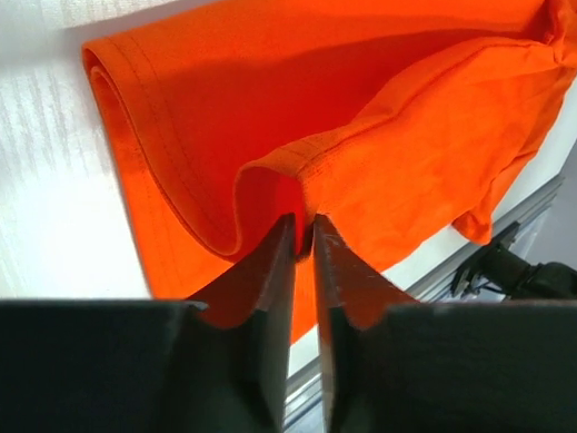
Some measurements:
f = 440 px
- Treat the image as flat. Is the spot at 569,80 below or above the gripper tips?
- In the image, the spot at 569,80 is above the gripper tips.
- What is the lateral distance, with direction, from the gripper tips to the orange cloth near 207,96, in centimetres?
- From here, 4.1 centimetres to the left.
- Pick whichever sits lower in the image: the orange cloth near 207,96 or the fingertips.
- The fingertips are lower in the image.
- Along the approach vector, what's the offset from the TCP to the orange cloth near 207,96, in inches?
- Roughly 2.4 inches ahead of the tips.
